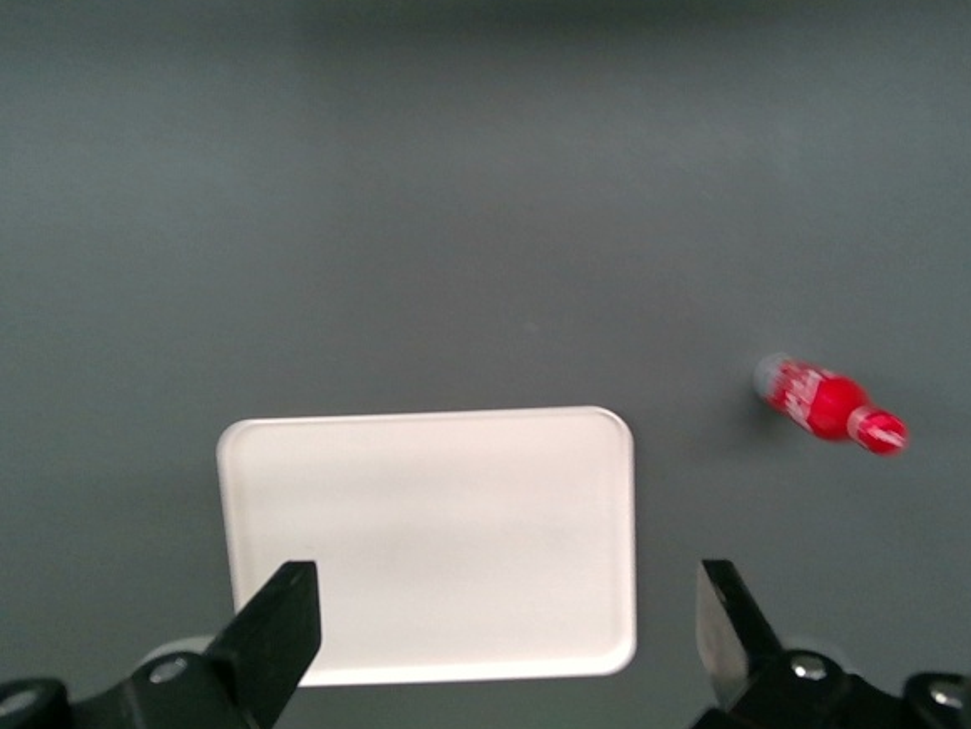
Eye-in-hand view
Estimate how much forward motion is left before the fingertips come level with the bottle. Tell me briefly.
About 0.318 m, forward only.

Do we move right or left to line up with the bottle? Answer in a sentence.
For the bottle, it's right.

